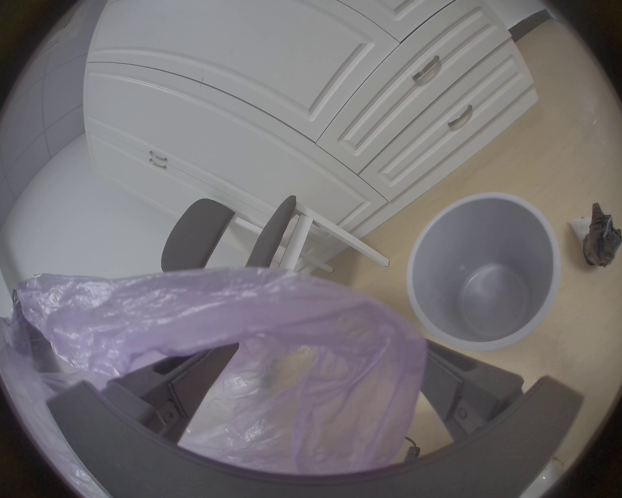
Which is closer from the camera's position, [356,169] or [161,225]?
[356,169]

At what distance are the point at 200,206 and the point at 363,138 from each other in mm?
704

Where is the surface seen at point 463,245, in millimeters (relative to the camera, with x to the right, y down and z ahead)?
(307, -9, 267)

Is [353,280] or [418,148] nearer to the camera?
[418,148]

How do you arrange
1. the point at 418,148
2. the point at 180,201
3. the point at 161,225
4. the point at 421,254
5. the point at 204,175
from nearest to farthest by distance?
the point at 421,254
the point at 418,148
the point at 204,175
the point at 180,201
the point at 161,225

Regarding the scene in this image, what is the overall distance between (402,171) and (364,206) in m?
0.201

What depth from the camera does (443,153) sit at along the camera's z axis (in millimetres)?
429

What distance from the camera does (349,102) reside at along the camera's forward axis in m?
0.377

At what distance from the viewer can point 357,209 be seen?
0.687 meters

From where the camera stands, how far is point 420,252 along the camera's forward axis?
264 mm

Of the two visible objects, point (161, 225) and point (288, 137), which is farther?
point (161, 225)

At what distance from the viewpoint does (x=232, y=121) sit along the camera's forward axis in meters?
0.443

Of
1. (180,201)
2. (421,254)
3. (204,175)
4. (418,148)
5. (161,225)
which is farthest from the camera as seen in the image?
(161,225)

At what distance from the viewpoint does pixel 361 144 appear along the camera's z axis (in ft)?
1.552

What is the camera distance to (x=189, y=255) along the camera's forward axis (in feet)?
1.971

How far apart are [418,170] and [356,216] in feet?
1.022

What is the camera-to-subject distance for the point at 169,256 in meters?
0.569

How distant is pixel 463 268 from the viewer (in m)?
0.299

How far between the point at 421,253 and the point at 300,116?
0.497m

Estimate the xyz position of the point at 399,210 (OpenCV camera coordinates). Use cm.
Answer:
(37.8, -16.7, 66.1)

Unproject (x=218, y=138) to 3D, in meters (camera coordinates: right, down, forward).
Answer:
(-0.333, -0.400, 0.490)

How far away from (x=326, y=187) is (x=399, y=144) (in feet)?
0.991

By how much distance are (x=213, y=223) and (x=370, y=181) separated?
0.660m
